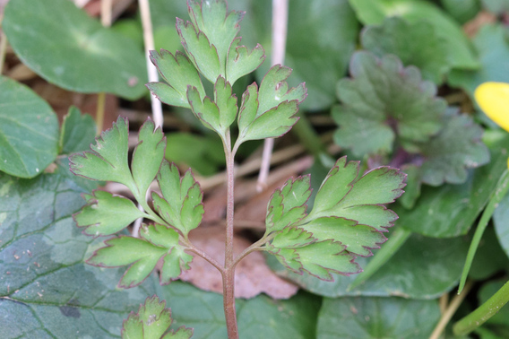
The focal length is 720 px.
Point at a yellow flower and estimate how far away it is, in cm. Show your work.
Position in the image: (495, 102)
Opposite edges: (487, 82), (508, 167)
Size in the image = √((508 - 487)² + (167 - 82)²) = 88 px
Physical size ≈ 1.4 cm
Depth = focal length × physical size / size in the image = 720 × 1.4 / 88 = 11.5 cm
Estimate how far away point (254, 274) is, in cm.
14.9
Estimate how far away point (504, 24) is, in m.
0.18
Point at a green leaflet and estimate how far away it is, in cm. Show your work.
Position in the image: (332, 220)
Opposite edges: (273, 254), (404, 178)
Size in the image = √((404 - 273)² + (254 - 178)²) = 151 px
Physical size ≈ 2.4 cm
Depth = focal length × physical size / size in the image = 720 × 2.4 / 151 = 11.4 cm
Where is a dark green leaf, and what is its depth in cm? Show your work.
Position in the image: (398, 272)
Opposite edges: (278, 273), (462, 261)
Size in the image = √((462 - 278)² + (273 - 261)²) = 184 px
Physical size ≈ 3.8 cm
Depth = focal length × physical size / size in the image = 720 × 3.8 / 184 = 14.9 cm
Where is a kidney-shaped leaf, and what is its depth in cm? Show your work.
Position in the image: (71, 45)
Opposite edges: (6, 5), (144, 90)
Size in the image = √((144 - 6)² + (90 - 5)²) = 162 px
Physical size ≈ 3.5 cm
Depth = focal length × physical size / size in the image = 720 × 3.5 / 162 = 15.6 cm
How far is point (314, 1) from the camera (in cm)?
17.5
